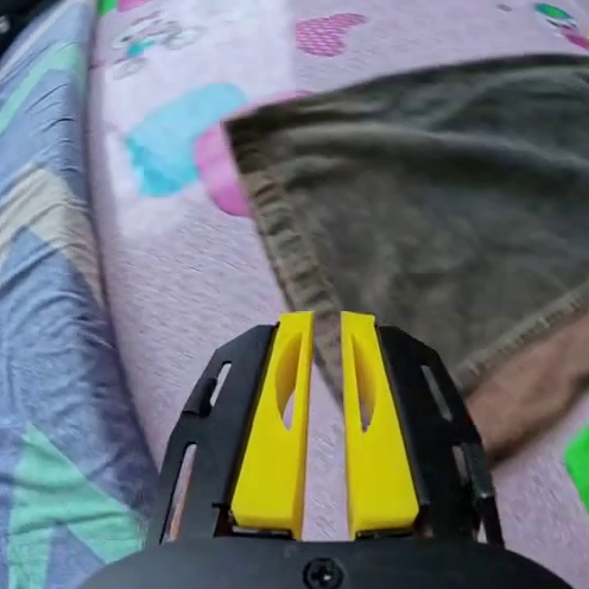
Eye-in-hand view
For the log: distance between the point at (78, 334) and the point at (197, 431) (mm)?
Around 228 millimetres.
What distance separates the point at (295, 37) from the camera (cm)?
Roughly 36.5 centimetres.
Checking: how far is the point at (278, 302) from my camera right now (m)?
It's about 0.281 metres away.
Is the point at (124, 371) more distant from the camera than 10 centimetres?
yes
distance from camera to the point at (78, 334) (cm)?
24.8 centimetres or so.
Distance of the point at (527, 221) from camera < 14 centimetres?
no
